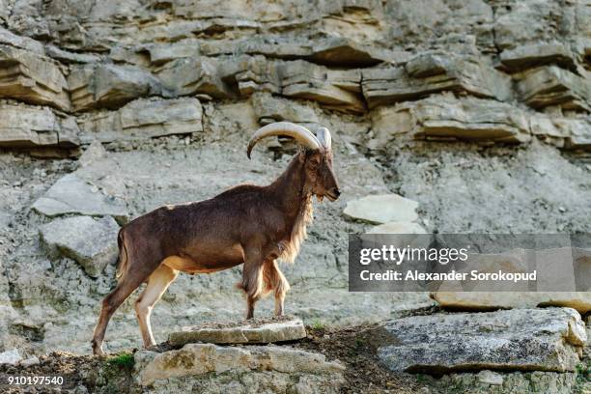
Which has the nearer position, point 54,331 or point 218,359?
point 218,359

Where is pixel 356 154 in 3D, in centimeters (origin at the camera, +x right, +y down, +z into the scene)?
(118, -81, 1593)

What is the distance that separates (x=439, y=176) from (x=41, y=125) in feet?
24.9

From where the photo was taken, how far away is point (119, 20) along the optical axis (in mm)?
17359

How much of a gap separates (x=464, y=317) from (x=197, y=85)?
886 centimetres

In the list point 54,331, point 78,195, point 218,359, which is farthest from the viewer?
point 78,195

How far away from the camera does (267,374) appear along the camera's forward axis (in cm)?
773

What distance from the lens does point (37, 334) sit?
37.2 feet

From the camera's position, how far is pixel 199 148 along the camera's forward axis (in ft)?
51.6

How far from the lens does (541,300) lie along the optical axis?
9.02m

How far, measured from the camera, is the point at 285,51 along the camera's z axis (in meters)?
16.6

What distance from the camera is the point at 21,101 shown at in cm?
1566

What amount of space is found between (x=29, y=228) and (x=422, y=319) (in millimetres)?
7192

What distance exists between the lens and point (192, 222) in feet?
30.2

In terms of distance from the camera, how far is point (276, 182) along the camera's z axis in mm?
9336

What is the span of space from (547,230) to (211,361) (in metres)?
8.85

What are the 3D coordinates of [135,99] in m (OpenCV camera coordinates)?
(-3.13, -1.90, 16.25)

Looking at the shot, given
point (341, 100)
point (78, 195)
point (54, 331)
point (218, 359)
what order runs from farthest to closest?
point (341, 100), point (78, 195), point (54, 331), point (218, 359)

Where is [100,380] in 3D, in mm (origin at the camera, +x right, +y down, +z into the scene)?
(-1911, 1807, 8141)

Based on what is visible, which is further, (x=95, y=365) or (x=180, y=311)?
(x=180, y=311)

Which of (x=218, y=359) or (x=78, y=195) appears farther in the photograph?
(x=78, y=195)

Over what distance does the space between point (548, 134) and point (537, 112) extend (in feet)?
1.91

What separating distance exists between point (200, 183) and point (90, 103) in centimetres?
329
